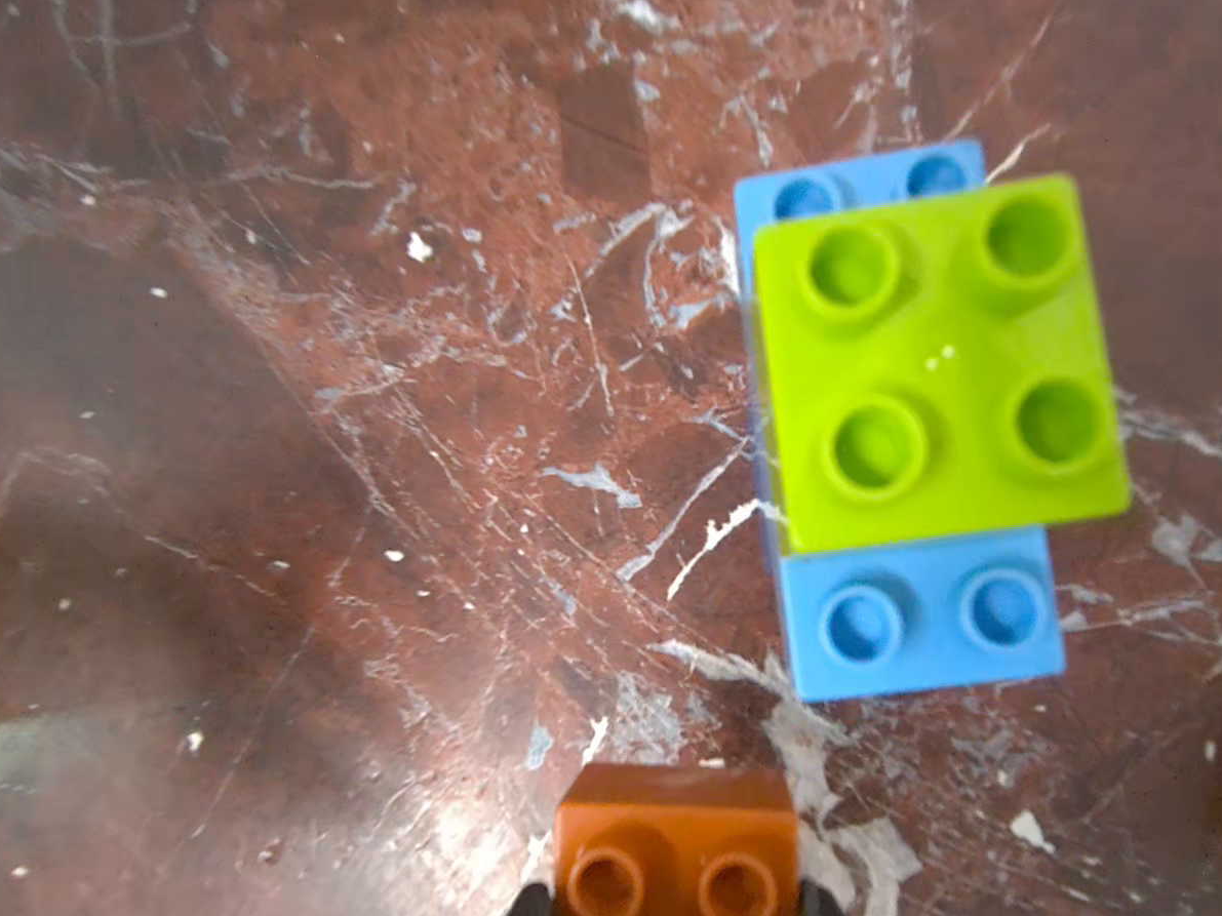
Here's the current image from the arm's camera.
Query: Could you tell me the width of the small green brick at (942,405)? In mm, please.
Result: It measures about 32 mm.
